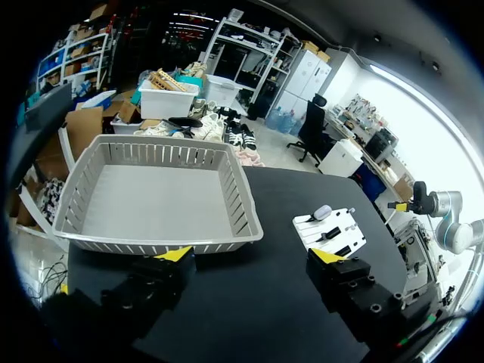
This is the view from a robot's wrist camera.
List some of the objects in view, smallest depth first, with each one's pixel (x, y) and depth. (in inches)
- gray plastic basket: [125, 194], 9.9 in
- white plastic board: [308, 233], 14.7 in
- white plastic bin: [156, 103], 30.3 in
- black and white sneaker: [233, 134], 36.9 in
- black and white sneaker: [249, 139], 38.1 in
- cardboard box: [128, 113], 40.6 in
- white plastic bin: [223, 91], 45.3 in
- black office chair: [312, 141], 92.9 in
- white refrigerator: [308, 72], 98.1 in

